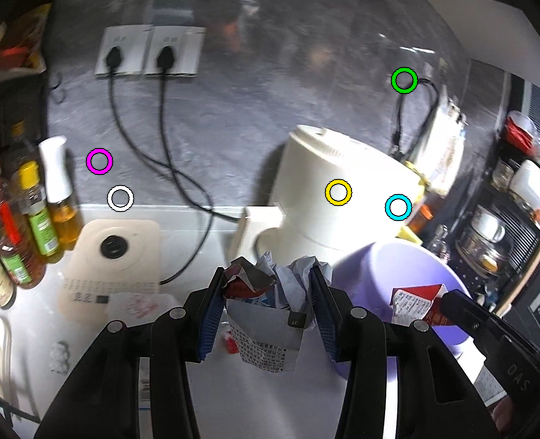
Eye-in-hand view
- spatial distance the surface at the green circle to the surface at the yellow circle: 17.4 inches.
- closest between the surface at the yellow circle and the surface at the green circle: The surface at the yellow circle.
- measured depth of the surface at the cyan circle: 10.7 inches.
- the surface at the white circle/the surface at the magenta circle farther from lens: The surface at the white circle.
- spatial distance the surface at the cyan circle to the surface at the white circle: 19.1 inches.
